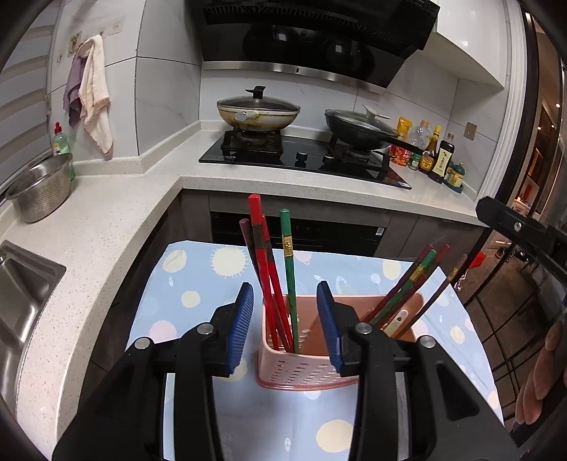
Estimate the distance that separates the spot at pixel (307, 189) and the blue spotted cloth at (198, 284). [mm] Roughly is fine.
The vector from the spot at pixel (307, 189) to the blue spotted cloth at (198, 284) has a length of 381 millimetres.
I wonder if the blue spotted cloth at (198, 284) is further away from the camera than the spot at pixel (145, 348).
yes
In this picture, how far from the camera is the pink perforated utensil holder at (301, 369)? [mm] Roughly is fine.
The pink perforated utensil holder at (301, 369) lies at roughly 178 millimetres from the camera.
What's the z-distance of the L-shaped white counter at (117, 227) from the camera? [mm] Roughly is fine.
The range from the camera to the L-shaped white counter at (117, 227) is 346 millimetres.
How far is the spot at pixel (159, 82) from where the picture was taken? [mm] Roughly is fine.
The spot at pixel (159, 82) has a depth from the camera of 495 millimetres.
Now determine: the spot at pixel (307, 76) or the spot at pixel (285, 246), which is farther from the camera?
Between the spot at pixel (307, 76) and the spot at pixel (285, 246), the more distant from the lens is the spot at pixel (307, 76).
